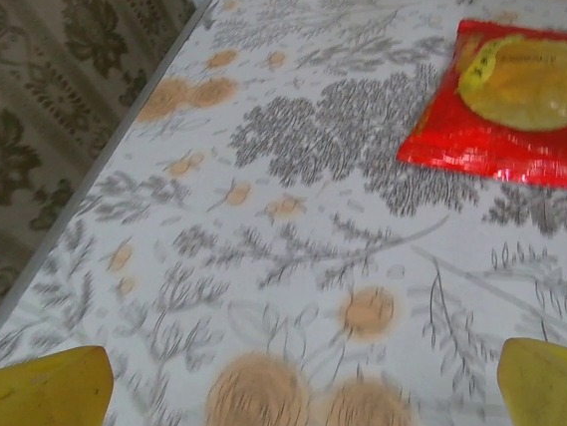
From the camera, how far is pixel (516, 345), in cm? approx. 8.5 cm
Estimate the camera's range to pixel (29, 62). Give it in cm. approx. 28.8 cm
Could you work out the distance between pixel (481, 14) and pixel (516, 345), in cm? approx. 23.4 cm
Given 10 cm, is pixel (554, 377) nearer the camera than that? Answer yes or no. yes
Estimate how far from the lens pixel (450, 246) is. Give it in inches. approx. 6.2 in
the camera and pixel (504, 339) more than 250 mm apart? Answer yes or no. no
